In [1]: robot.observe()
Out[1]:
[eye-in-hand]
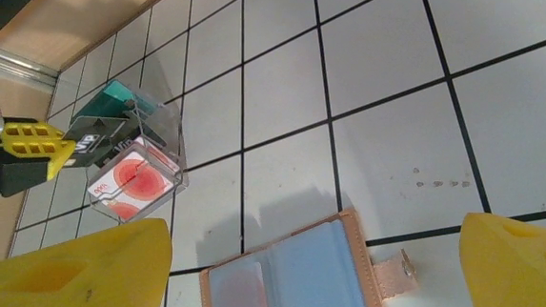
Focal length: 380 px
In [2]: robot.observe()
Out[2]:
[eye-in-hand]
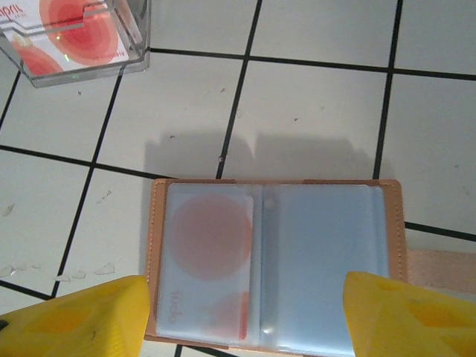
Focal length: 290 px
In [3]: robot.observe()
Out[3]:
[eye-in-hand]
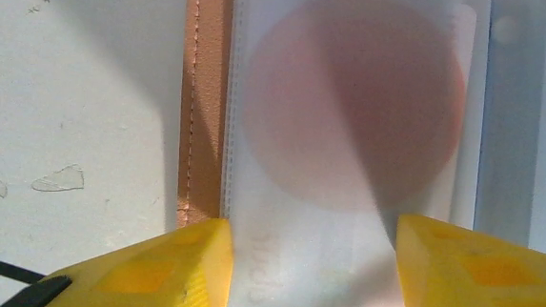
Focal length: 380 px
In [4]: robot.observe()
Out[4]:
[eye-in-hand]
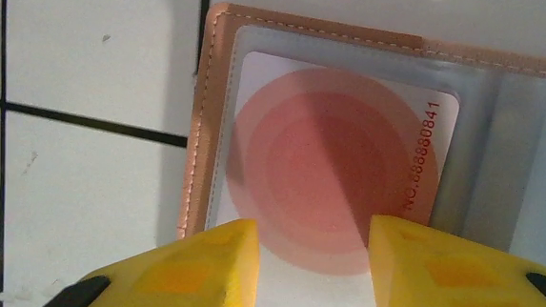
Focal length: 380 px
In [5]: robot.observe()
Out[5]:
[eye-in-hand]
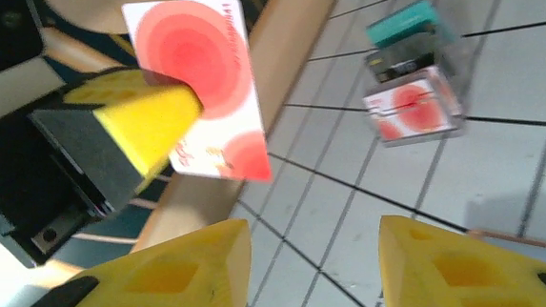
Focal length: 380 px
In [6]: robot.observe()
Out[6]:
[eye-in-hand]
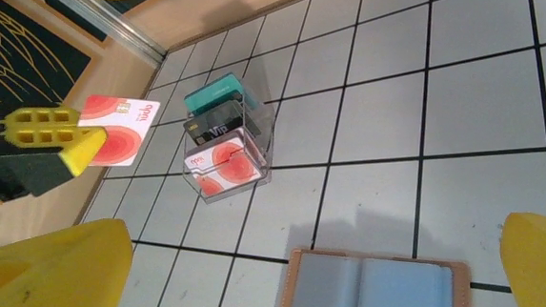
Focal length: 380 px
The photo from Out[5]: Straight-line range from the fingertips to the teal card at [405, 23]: 343 millimeters.
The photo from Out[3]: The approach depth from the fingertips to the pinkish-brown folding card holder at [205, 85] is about 23 millimeters.
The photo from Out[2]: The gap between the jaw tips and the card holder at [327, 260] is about 93 millimeters.
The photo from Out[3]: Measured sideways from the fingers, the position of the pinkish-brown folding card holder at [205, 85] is 28 millimeters to the left.
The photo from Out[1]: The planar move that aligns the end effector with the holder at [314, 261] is 5 millimeters to the right and 152 millimeters down.
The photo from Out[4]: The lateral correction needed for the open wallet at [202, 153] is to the left.
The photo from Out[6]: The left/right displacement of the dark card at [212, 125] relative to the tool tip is 119 millimeters to the left.
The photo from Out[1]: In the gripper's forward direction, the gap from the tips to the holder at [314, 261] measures 120 millimeters.
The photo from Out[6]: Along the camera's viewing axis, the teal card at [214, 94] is 475 millimeters out.
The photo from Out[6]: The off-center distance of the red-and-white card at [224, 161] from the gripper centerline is 96 millimeters to the left.
